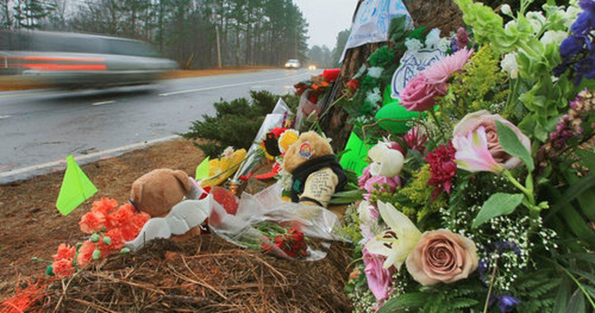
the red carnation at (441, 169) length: 0.1 meters
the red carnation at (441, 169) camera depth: 1.0 meters
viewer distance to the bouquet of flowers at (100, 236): 1.3 meters
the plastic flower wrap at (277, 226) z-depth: 1.4 meters
